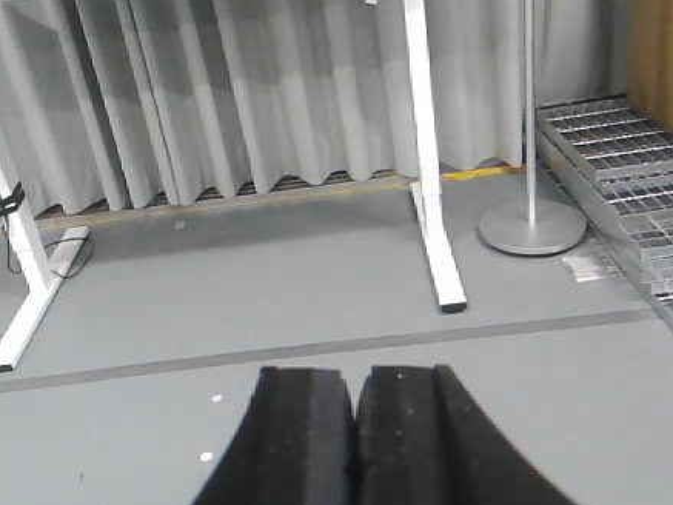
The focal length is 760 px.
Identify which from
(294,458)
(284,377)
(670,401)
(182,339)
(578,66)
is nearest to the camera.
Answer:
(294,458)

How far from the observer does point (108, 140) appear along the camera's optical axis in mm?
2310

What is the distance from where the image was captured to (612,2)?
89.88 inches

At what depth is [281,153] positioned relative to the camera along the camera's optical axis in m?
2.375

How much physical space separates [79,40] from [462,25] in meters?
1.093

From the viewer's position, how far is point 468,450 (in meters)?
0.101

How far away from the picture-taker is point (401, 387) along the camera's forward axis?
12.1 centimetres

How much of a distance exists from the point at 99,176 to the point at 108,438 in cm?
104.3

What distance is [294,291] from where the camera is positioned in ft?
6.261

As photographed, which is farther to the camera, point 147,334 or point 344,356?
point 147,334

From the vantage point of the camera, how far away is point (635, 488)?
1.260 m

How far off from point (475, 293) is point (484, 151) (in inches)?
28.70

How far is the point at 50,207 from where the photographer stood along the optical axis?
247.5 centimetres

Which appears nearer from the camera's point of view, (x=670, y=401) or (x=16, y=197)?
(x=670, y=401)

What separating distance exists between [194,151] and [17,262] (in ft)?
1.971

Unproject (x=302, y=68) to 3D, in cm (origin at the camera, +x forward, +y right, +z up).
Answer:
(221.3, -9.9, 54.1)

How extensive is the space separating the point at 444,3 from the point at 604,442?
1321 millimetres

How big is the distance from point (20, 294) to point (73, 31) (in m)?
0.744

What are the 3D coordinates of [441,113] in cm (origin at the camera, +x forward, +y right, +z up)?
(232.8, 32.4, 43.2)

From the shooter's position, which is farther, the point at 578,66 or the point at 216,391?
the point at 578,66

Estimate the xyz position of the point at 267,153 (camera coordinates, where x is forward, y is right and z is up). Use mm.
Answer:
(2338, -213, 307)

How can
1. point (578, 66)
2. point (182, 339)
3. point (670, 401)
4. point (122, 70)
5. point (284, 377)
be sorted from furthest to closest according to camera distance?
point (578, 66)
point (122, 70)
point (182, 339)
point (670, 401)
point (284, 377)

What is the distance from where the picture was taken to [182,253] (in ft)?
7.102
